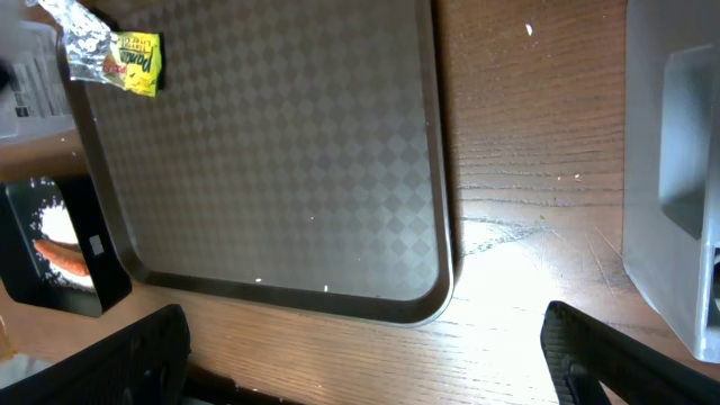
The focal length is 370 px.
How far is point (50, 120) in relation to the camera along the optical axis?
0.39m

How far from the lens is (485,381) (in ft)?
0.94

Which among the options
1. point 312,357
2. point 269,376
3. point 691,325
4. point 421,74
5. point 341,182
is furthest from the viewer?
point 269,376

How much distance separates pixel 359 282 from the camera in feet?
1.02

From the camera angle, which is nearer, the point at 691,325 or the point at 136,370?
the point at 136,370

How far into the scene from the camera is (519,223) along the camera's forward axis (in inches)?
9.53

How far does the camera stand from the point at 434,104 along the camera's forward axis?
0.24 metres

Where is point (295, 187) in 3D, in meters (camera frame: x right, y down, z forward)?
(-0.052, -0.012, 0.313)

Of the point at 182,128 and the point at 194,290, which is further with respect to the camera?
the point at 194,290

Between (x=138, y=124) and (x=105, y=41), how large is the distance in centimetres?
8.1

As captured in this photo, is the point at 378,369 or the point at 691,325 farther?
the point at 378,369

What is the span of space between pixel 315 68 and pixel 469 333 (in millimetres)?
234

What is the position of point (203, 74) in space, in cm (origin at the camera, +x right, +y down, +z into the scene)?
(-13.7, -11.2, 32.3)

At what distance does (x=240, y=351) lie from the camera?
41.5cm

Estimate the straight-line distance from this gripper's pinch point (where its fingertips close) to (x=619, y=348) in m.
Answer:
0.06

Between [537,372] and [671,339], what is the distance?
0.278 feet

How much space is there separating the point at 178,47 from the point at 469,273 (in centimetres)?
31.6

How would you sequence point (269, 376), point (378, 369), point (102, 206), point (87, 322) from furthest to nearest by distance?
point (87, 322) → point (102, 206) → point (269, 376) → point (378, 369)

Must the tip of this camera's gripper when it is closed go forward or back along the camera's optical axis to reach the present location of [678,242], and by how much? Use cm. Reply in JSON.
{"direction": "forward", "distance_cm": 4.6}

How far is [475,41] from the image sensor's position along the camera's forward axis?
22.3cm

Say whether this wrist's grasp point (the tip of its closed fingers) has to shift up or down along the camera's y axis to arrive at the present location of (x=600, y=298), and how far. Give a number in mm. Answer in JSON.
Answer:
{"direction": "down", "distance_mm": 28}

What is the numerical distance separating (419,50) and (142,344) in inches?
8.83

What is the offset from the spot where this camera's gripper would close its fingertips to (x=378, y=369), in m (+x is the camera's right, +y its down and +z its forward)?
(0.020, 0.118, 0.236)

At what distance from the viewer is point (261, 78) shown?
29.8 cm

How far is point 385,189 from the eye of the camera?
0.28m

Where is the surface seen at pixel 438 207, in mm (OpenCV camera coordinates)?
(58, 5, 259)

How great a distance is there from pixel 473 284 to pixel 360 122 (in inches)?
5.72
